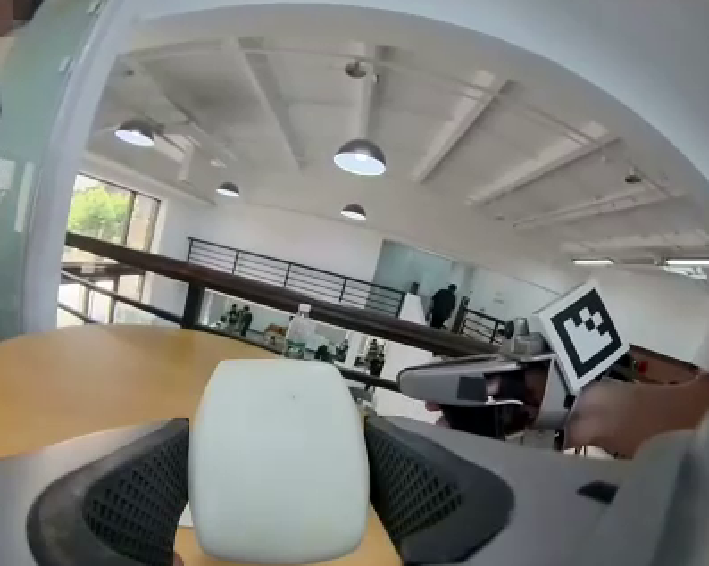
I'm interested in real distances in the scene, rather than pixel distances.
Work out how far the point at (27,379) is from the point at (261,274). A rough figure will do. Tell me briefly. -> approx 6.5 m
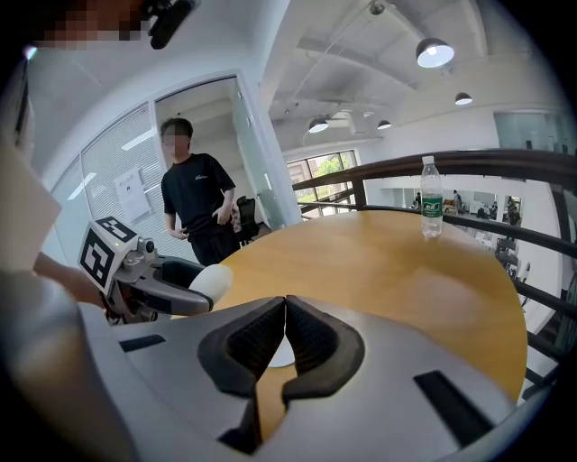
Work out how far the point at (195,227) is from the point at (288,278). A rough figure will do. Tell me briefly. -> approx 0.8 m
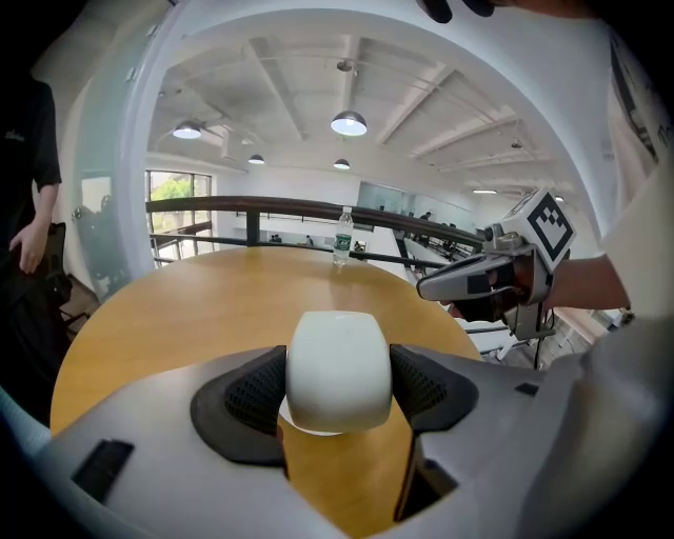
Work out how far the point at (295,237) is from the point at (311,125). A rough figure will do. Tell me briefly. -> approx 4.0 m
